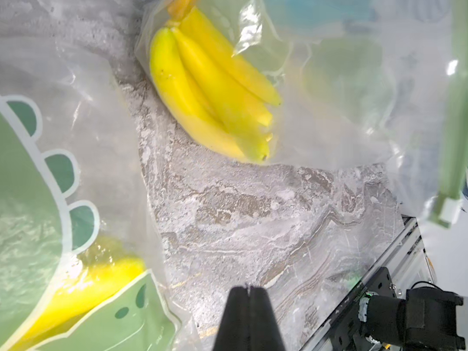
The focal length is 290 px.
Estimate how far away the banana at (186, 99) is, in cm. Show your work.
True span ≈ 12.3 cm
Opposite edges: (152, 41), (218, 152)
Span in pixels = √((218 − 152)² + (152 − 41)²) = 129 px
Distance = focal length × true span ÷ span in pixels = 290 × 12.3 ÷ 129 = 27.7 cm
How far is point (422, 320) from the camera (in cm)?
39.4
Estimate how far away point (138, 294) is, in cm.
20.2
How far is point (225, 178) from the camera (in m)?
0.368
